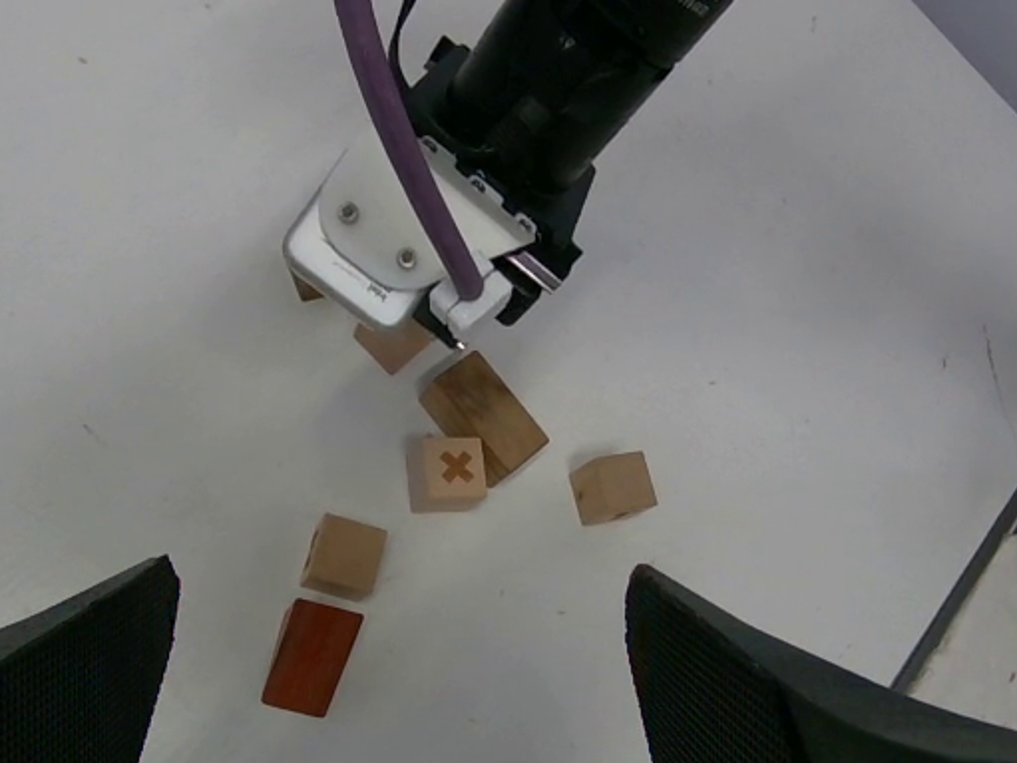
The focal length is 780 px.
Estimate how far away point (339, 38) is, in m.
0.46
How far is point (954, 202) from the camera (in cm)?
58.1
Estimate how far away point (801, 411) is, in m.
0.48
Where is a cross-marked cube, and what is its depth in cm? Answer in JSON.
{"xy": [444, 467], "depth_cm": 36.8}
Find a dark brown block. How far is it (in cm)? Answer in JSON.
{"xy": [317, 636], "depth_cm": 33.2}
